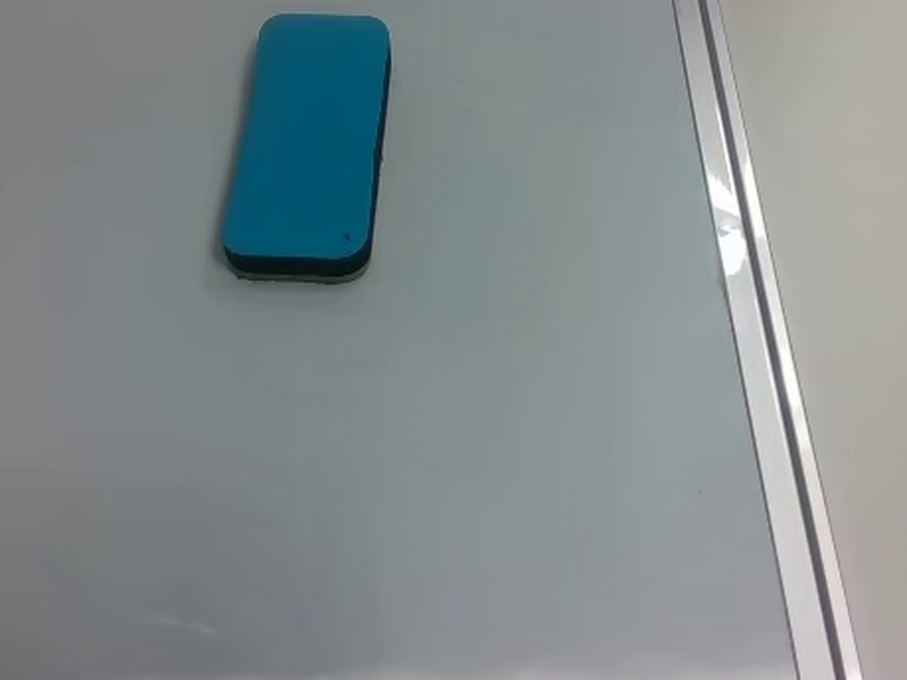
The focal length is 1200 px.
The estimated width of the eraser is 0.052 metres.
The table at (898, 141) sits 0.460 metres from the camera.
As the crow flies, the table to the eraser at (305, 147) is 0.224 metres.
